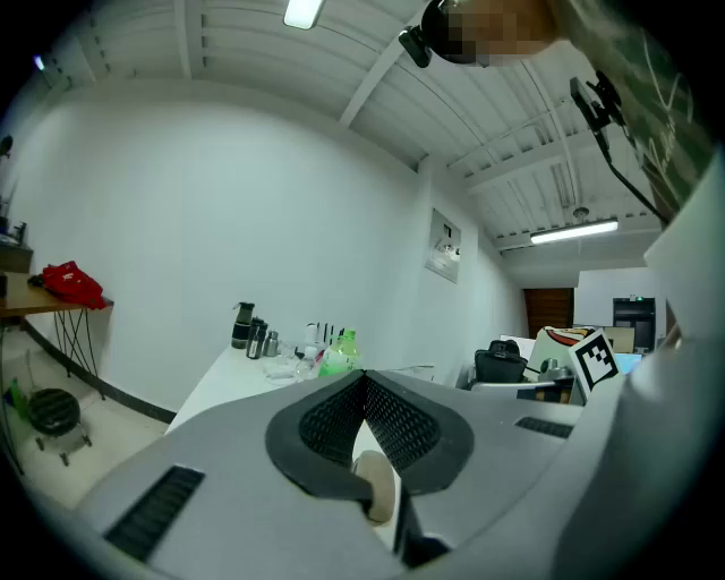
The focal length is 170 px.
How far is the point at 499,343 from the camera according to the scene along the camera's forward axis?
1.314 metres

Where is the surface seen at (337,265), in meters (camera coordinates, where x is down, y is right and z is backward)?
(-0.160, -0.187, -1.208)

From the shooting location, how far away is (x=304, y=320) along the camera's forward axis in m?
1.091

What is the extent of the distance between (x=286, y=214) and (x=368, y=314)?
934mm

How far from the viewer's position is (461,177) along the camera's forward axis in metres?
1.731

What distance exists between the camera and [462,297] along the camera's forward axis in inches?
62.84

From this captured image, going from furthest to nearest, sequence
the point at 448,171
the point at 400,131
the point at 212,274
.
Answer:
the point at 448,171 → the point at 400,131 → the point at 212,274

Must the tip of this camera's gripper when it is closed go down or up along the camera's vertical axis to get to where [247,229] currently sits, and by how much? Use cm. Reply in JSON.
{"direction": "up", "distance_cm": 42.3}

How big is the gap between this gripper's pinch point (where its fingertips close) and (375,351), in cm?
130.3

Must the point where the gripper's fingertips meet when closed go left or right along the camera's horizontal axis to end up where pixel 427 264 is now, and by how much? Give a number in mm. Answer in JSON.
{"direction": "right", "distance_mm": 521}

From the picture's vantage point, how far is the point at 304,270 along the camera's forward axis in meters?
1.102

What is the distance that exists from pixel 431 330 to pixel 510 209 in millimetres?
2193

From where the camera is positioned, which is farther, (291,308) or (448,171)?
(448,171)

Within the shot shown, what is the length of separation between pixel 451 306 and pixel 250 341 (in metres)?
1.576

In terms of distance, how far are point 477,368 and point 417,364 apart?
24.91 inches

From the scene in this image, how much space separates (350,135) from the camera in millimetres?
1283

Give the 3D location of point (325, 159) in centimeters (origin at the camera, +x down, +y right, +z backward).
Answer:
(-103.5, -30.1, -116.9)

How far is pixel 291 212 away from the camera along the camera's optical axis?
106.0 centimetres

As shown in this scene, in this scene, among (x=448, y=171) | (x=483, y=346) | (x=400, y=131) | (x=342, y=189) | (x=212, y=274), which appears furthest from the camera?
(x=483, y=346)

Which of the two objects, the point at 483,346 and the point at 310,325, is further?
the point at 483,346

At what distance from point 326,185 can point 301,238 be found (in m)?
0.476

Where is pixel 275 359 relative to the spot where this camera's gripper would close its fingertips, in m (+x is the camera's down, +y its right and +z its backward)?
(0.320, -0.461, -0.685)

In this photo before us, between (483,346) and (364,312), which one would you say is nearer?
(364,312)

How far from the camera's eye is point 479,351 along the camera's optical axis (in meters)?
1.381

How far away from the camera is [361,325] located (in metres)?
1.283

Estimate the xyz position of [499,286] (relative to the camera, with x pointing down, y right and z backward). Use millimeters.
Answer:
(-34, 2437, -2610)

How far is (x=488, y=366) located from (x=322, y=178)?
6.925 ft
